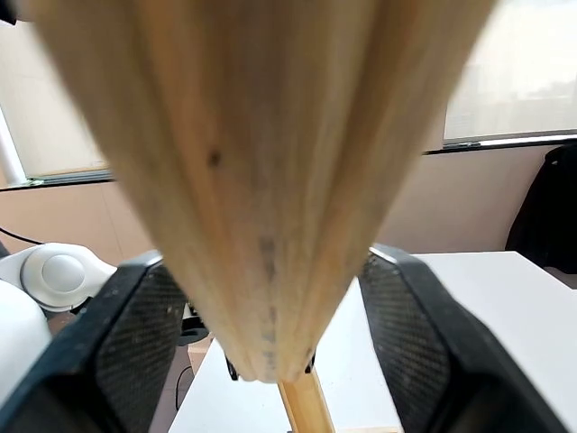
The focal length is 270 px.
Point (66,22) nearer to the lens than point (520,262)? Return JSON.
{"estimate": true}
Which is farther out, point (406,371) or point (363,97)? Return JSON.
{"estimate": "point (406,371)"}
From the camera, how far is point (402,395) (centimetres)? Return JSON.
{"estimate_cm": 6.8}
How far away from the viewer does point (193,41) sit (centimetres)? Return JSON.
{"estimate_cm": 4.0}
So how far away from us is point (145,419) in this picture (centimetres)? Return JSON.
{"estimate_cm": 6.7}
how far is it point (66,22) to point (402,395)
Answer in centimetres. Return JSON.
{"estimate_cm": 9.9}
